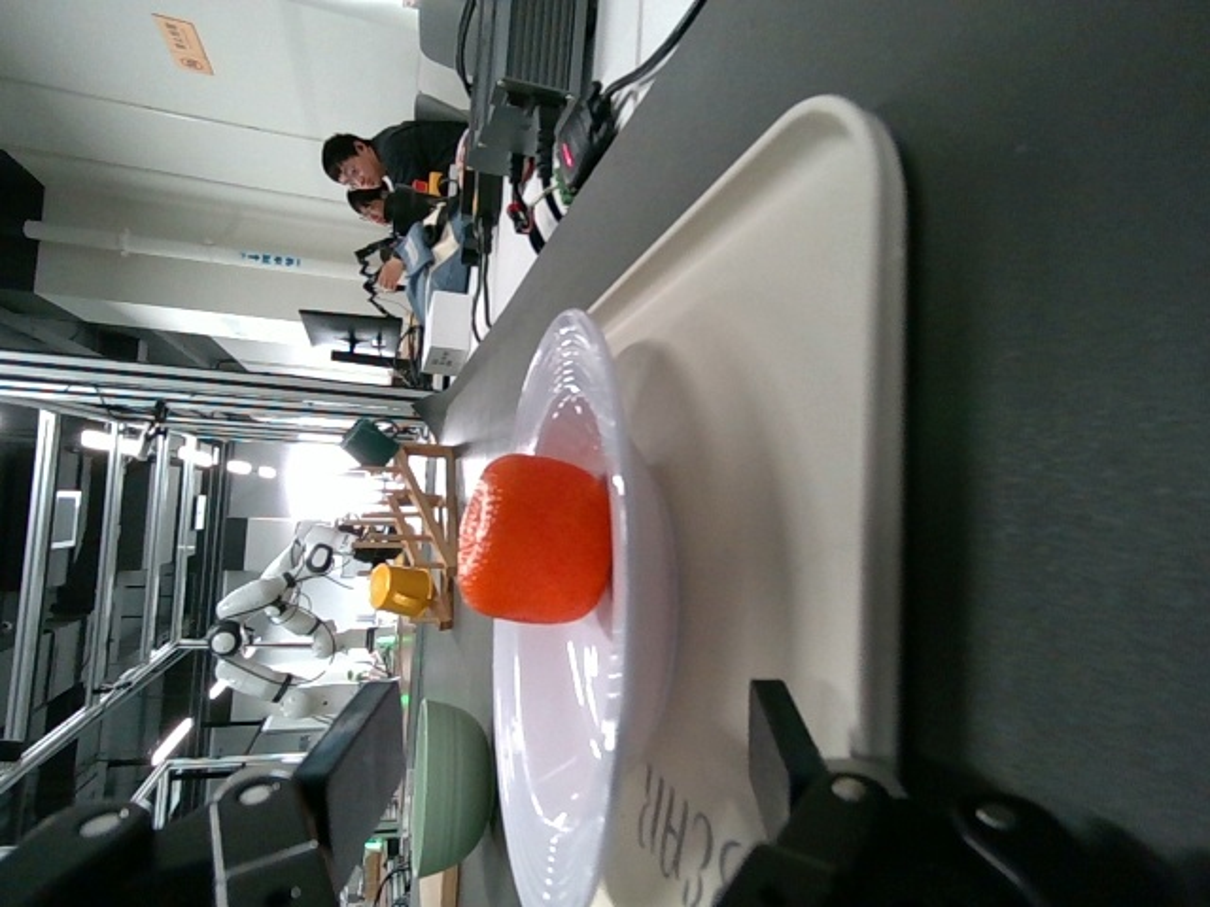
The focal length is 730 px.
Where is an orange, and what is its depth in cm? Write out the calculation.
Location: (534, 539)
Endpoints: (535, 456), (535, 622)
Size in pixels = 622 - 456 = 166 px
True size ~ 6.5 cm
Depth = focal length * true size / size in pixels = 730 * 6.5 / 166 = 28.6 cm
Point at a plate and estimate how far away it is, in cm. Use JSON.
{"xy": [570, 758], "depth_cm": 30.3}
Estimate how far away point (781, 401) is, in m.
0.182
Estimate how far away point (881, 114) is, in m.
0.154
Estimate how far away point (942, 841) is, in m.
0.103
